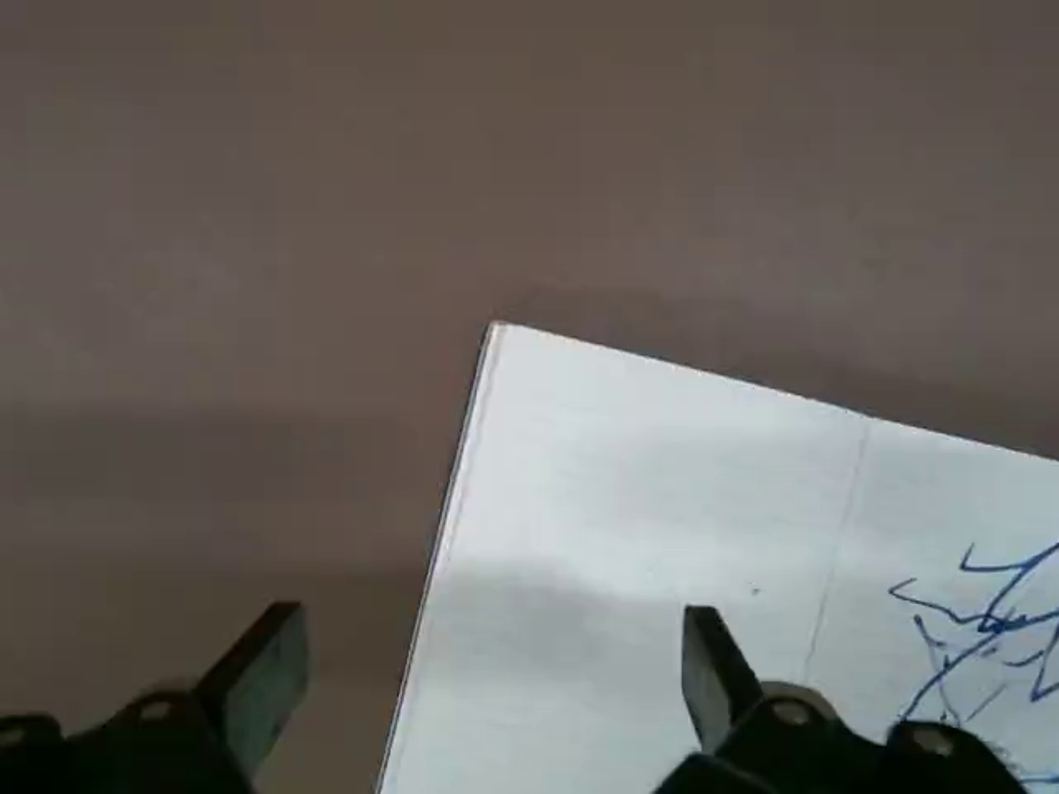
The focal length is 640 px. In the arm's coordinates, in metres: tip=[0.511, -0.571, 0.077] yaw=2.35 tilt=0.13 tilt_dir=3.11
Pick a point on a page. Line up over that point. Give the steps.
Page: at (631, 488)
Going straight down, the gripper lands at: (492, 539)
Gap right in the picture ≈ 0.049 m
Gap up in the picture ≈ 0.018 m
Picture right, in the arm's axes = (cos(yaw), sin(yaw)) = (cos(2.35), sin(2.35)) = (-0.703, 0.711)
Picture up, in the arm's axes = (-sin(yaw), cos(yaw)) = (-0.711, -0.703)
Move = gap right × picture right + gap up × picture up = 0.049 × (-0.703, 0.711) + 0.018 × (-0.711, -0.703) = (-0.047, 0.022) m
Target = tip + move = (0.511, -0.571) + (-0.047, 0.022) = (0.464, -0.549) m
Length of the move = √((-0.047)² + 0.022²) = 0.052 m
Lined up to begin with (within 0.02 m)? 0.052 ≥ 0.02, so no
